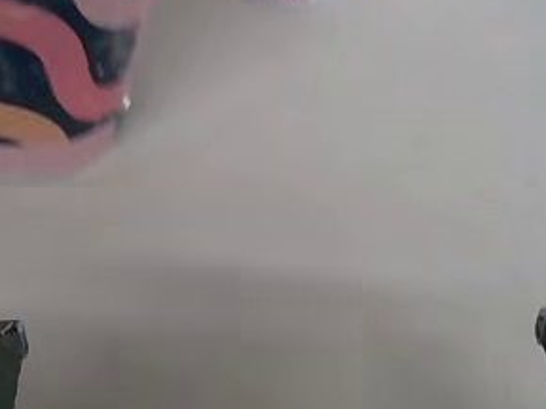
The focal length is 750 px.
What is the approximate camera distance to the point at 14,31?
14.0 centimetres

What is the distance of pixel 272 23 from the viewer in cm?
24.0

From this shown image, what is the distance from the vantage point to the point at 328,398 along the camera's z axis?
0.444 ft

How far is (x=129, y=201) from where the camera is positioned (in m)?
0.164

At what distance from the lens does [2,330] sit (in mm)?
90
